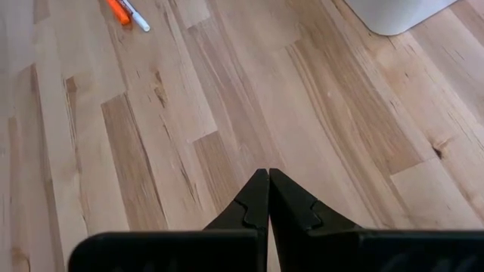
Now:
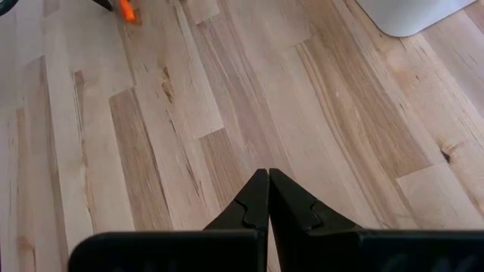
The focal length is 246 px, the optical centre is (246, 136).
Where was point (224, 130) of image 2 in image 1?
[217, 133]
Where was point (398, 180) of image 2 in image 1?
[391, 177]
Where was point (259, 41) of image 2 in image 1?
[249, 43]
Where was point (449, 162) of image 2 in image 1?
[441, 157]
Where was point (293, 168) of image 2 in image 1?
[287, 169]
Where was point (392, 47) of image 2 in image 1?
[381, 46]
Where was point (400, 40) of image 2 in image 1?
[389, 38]
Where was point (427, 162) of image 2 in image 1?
[419, 159]
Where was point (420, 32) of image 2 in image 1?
[408, 31]
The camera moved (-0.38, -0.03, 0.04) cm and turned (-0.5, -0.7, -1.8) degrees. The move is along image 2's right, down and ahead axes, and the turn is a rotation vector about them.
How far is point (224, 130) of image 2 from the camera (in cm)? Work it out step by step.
Same point in image 1: (217, 133)
Lens distortion: small
Corrected for the turn = (217, 133) rotated by (0.5, 0.7, 1.8) degrees = (220, 130)
Parallax in x = 220 - 224 = -4 px, too small to triangulate
Estimated depth ≈ 26.6 cm
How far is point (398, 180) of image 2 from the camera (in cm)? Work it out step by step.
Same point in image 1: (391, 177)
Lens distortion: small
Corrected for the turn = (391, 177) rotated by (0.5, 0.7, 1.8) degrees = (394, 180)
Parallax in x = 394 - 398 = -4 px, too small to triangulate
Estimated depth ≈ 21.7 cm
